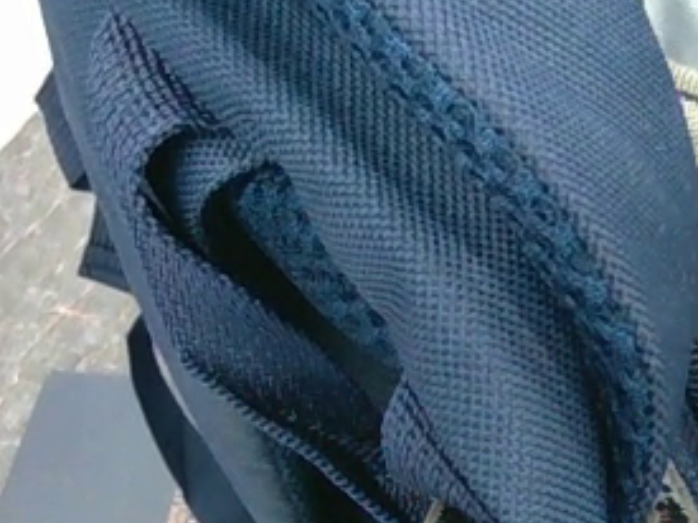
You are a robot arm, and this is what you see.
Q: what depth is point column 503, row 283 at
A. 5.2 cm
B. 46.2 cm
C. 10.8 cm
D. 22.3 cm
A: C
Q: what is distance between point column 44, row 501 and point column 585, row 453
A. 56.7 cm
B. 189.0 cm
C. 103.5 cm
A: A
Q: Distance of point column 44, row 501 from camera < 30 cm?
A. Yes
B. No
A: B
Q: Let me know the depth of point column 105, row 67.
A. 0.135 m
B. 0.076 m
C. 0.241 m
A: A
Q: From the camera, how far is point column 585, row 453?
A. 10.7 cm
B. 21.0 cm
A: A
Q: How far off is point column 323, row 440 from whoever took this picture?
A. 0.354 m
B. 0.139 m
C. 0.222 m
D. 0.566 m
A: B
